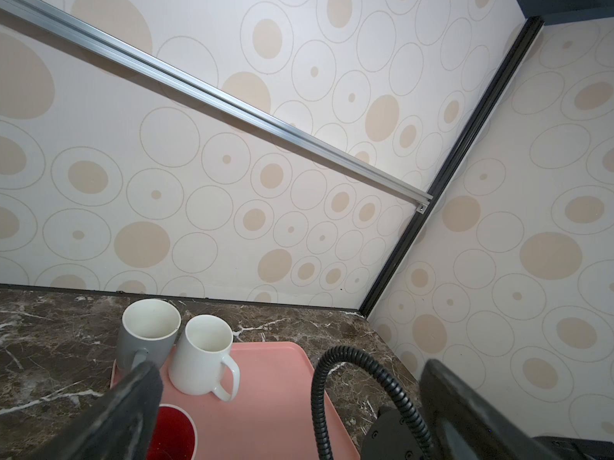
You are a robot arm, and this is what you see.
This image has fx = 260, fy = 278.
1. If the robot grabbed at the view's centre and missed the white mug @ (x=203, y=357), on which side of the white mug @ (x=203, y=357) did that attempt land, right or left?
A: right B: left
A
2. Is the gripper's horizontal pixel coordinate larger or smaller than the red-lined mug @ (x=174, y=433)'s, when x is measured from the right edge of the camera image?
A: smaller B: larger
A
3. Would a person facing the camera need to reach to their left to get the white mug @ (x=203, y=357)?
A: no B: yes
A
